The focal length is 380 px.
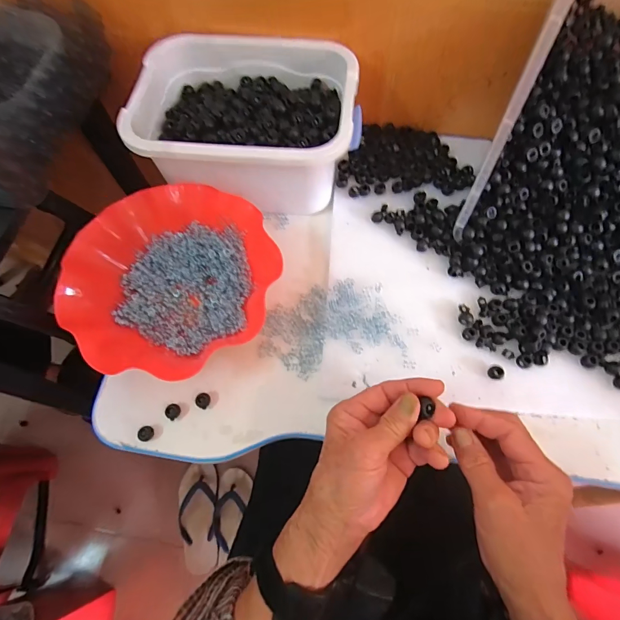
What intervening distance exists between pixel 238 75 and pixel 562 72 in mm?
375

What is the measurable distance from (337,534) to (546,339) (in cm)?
29.2

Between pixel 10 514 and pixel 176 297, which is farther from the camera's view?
pixel 10 514

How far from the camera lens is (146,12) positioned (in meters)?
0.48

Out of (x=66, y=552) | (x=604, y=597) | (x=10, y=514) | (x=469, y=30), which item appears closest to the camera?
(x=469, y=30)

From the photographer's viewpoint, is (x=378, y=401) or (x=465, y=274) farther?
(x=465, y=274)

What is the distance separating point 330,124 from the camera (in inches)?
16.67

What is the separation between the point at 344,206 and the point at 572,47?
0.28 meters

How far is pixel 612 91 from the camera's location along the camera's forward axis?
0.39 m

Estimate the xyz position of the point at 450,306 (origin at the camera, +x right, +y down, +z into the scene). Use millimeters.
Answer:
(160, -4, 430)

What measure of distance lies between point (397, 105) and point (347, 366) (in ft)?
1.24

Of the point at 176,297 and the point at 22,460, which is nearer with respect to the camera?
the point at 176,297

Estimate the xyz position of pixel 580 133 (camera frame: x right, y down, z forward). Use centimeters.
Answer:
(28.7, -18.7, 40.1)

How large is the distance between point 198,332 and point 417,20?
0.43 metres

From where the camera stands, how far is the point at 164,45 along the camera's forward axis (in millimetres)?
461

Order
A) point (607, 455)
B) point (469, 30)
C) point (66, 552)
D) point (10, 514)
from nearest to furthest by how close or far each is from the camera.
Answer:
point (607, 455) → point (469, 30) → point (10, 514) → point (66, 552)

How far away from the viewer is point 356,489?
269 millimetres

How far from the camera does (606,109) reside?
0.40 metres

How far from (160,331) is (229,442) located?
14.6cm

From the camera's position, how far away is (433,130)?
55.6 centimetres

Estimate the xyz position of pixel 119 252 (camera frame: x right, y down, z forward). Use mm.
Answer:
(-230, -69, 455)

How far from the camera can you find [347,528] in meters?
0.28

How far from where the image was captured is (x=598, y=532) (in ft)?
3.09
